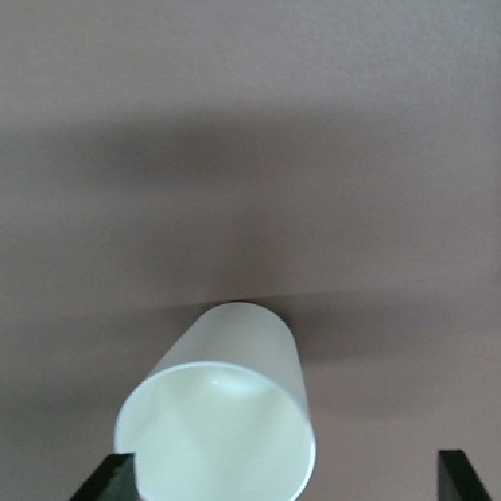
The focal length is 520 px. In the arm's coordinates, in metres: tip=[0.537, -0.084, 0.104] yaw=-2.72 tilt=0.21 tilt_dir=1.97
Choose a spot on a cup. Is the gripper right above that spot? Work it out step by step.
Cup: at (214, 426)
Spot straight below the gripper: (292, 388)
Gap right in the image ≈ -0.040 m
Gap up in the image ≈ -0.043 m
Image right, in the arm's axes = (cos(yaw), sin(yaw)) = (cos(-2.72), sin(-2.72)) = (-0.912, -0.409)
Image up, in the arm's axes = (-sin(yaw), cos(yaw)) = (0.409, -0.912)
Move = gap right · image right + gap up · image up = -0.040 · (-0.912, -0.409) + (-0.043) · (0.409, -0.912) = (0.019, 0.056) m
Goal = tip + move = (0.537, -0.084) + (0.019, 0.056) = (0.556, -0.028) m
Distance to move = √(0.019² + 0.056²) = 0.059 m
Lined up (within 0.02 m)? 0.059 ≥ 0.02, so no
